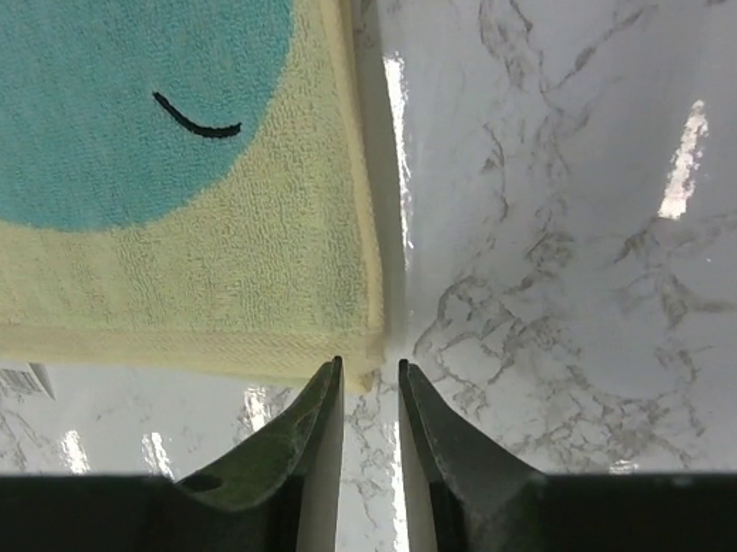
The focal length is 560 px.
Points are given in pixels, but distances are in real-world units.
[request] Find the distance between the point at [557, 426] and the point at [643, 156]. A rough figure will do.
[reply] Roughly 80 millimeters.
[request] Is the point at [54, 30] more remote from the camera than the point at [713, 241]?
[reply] yep
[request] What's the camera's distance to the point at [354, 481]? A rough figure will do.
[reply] It's about 202 millimeters away.
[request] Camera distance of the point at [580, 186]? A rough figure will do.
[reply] Close to 134 millimeters.
